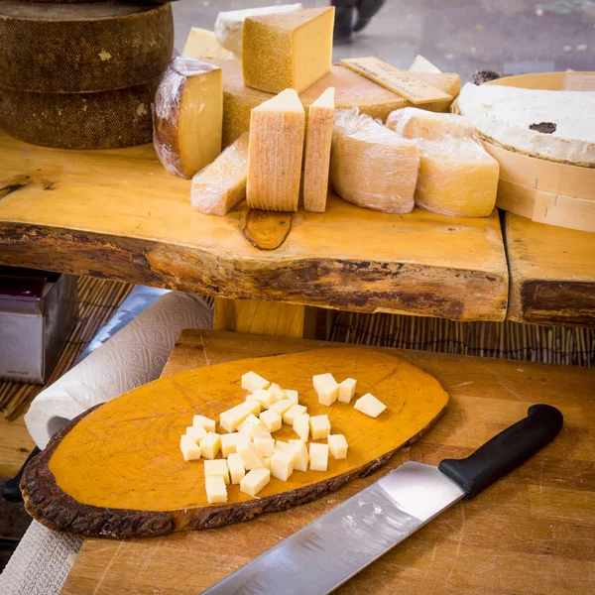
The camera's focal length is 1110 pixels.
(1) How far away does the white rind cheese round sit from the point where this was shot?
Solution: 1.36 m.
(2) How far away does the point at (x=103, y=51) sit from the point where this was shot?
Solution: 1.39 m.
(3) How far away does the point at (x=311, y=263) sit from the point where this was shot?
Solution: 1.24 m.
(4) How far away does the large cheese block @ (x=337, y=80) sit from the point where this was shot?
Solution: 1.51 m.
(5) How far away does the white paper towel @ (x=118, y=363) sit from the point where this was shot?
Solution: 1.37 m.
